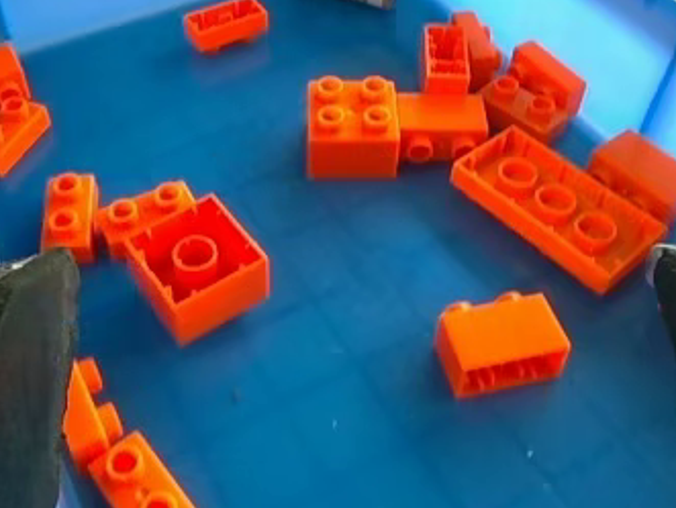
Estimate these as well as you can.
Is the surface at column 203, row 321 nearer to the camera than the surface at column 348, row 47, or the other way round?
the surface at column 203, row 321
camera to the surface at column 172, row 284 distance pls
23.1 centimeters
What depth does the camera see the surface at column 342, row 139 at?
26.0 centimeters
